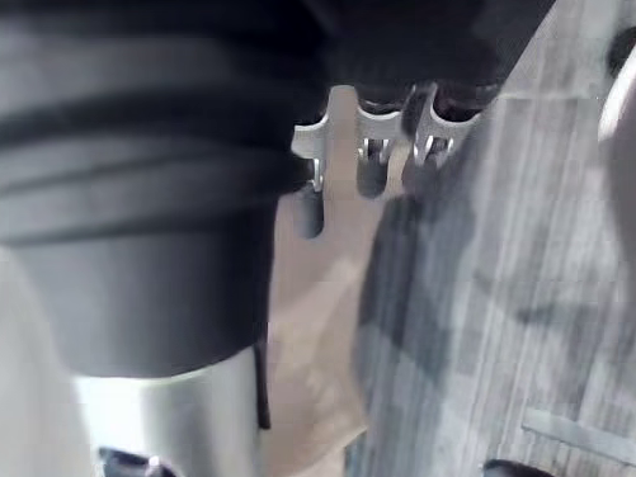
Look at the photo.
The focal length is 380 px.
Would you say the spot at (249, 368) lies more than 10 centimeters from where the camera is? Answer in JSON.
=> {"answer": false}
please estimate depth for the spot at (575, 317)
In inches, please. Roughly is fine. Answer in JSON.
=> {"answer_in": 20}
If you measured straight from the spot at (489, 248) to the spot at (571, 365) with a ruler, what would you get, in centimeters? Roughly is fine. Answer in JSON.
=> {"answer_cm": 20}
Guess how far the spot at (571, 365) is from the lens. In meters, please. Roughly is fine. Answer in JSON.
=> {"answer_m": 0.52}
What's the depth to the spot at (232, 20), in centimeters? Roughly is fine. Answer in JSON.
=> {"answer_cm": 5}
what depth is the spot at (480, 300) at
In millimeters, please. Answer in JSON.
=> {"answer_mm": 583}
